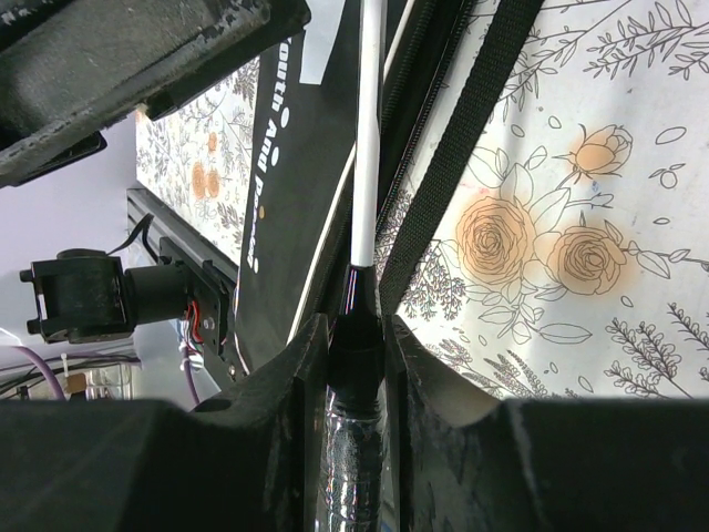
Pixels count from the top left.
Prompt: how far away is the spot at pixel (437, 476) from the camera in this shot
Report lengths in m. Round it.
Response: Looks like 0.06 m.

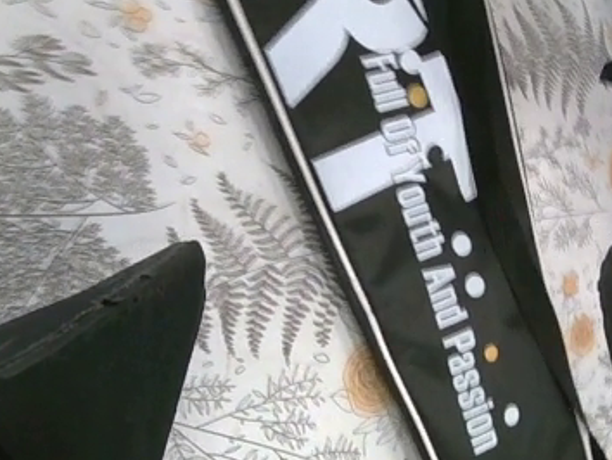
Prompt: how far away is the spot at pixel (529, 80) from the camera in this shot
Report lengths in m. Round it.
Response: Looks like 0.47 m.

